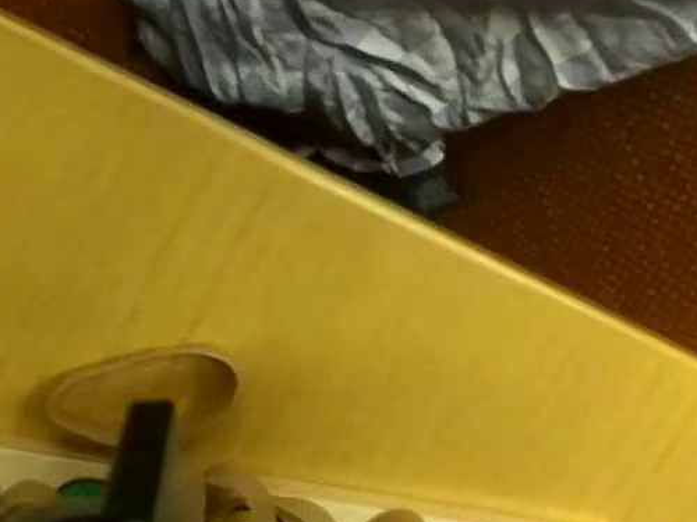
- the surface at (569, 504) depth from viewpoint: 31.0 cm
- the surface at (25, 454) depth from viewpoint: 27.6 cm
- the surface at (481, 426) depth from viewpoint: 30.0 cm
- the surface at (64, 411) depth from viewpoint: 28.4 cm
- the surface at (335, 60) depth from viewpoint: 40.3 cm
